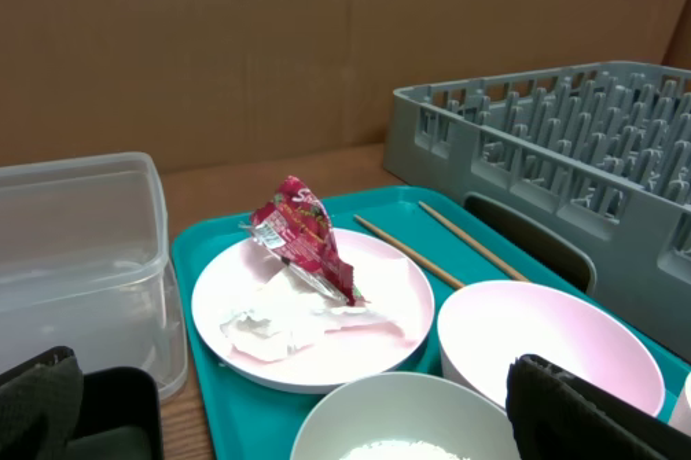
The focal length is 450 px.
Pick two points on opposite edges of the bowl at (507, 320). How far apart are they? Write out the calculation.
Real size ≈ 12.0 cm
Edge pixels: (440, 340), (647, 351)
Apparent size = √((647 − 440)² + (351 − 340)²) = 207 px
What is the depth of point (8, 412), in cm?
7.2
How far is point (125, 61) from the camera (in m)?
0.524
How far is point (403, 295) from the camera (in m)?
0.364
